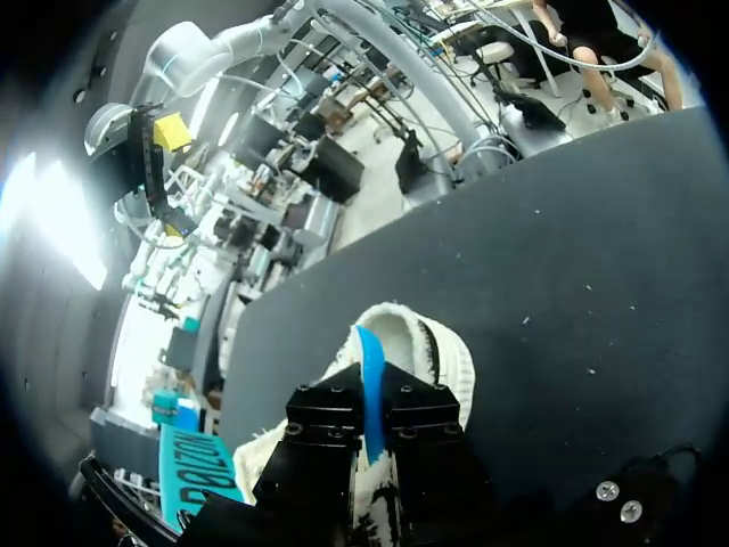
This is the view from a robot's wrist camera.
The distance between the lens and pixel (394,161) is 192 cm.
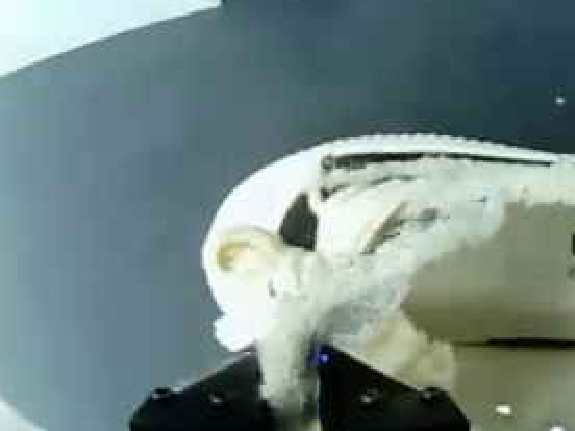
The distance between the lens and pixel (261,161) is 24 cm.
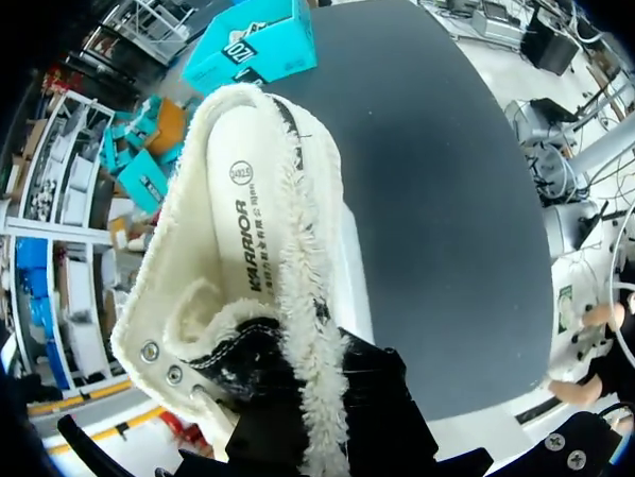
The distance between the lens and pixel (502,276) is 27 cm.
